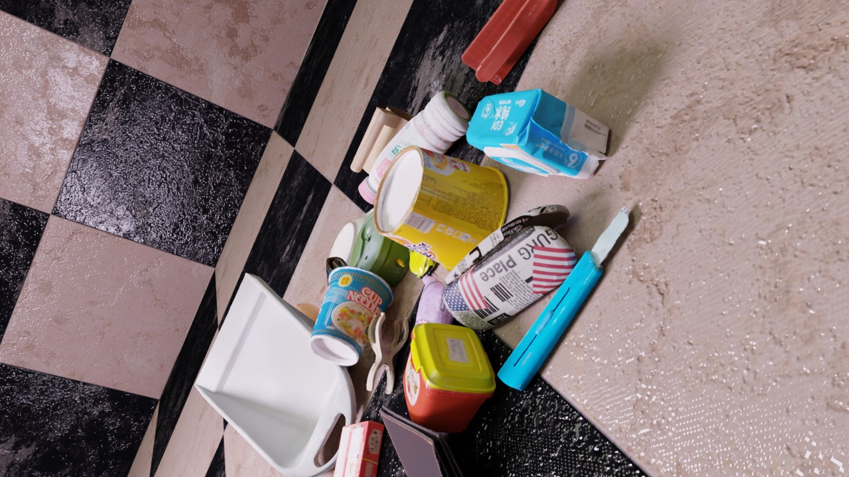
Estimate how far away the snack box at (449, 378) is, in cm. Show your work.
Edge pixels: (449, 324), (449, 433)
True span ≈ 10.8 cm
Span in pixels = 433 − 324 = 109 px
Focal length ≈ 610 px
Distance = focal length × true span / span in pixels = 610 × 10.8 / 109 = 60.4 cm
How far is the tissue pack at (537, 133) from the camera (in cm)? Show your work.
Edge pixels: (477, 104), (599, 165)
True span ≈ 13.5 cm
Span in pixels = √((599 − 477)² + (165 − 104)²) = 136 px
Distance = focal length × true span / span in pixels = 610 × 13.5 / 136 = 60.6 cm
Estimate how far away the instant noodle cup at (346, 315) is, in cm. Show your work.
Edge pixels: (368, 271), (326, 359)
True span ≈ 13.4 cm
Span in pixels = √((368 − 326)² + (359 − 271)²) = 98 px
Distance = focal length × true span / span in pixels = 610 × 13.4 / 98 = 83.4 cm
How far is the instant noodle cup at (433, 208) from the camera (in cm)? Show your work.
Edge pixels: (389, 166), (501, 226)
True span ≈ 14.9 cm
Span in pixels = √((501 − 389)² + (226 − 166)²) = 127 px
Distance = focal length × true span / span in pixels = 610 × 14.9 / 127 = 71.6 cm
